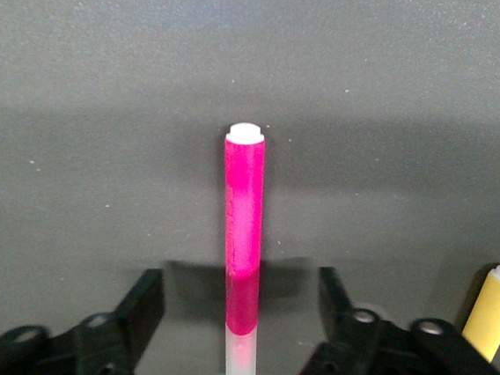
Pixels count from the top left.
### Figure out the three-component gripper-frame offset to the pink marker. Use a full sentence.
Measured from the fingertips in the gripper frame, the pink marker lies 0.002 meters to the right, 0.036 meters up and 0.017 meters back.

